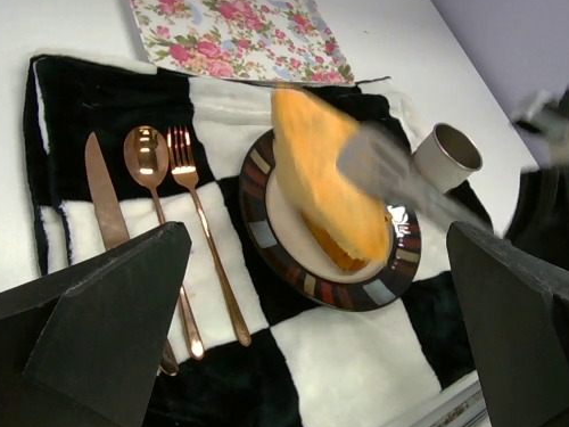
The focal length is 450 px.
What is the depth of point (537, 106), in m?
0.348
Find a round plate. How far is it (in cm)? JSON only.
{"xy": [307, 284], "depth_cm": 41.2}
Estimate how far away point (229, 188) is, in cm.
43.4
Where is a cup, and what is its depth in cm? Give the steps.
Location: (444, 155)
Opposite edges: (426, 137), (467, 179)
Apparent span = sqrt((467 - 426)^2 + (179 - 137)^2) = 59 px
Real span: about 7.1 cm
Distance from the camera = focal length * real span / apparent span = 450 * 7.1 / 59 = 54.2 cm
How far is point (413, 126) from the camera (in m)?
0.658
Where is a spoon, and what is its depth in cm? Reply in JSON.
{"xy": [146, 153], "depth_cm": 39.3}
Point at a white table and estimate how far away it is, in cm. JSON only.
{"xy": [34, 5], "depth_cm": 44.3}
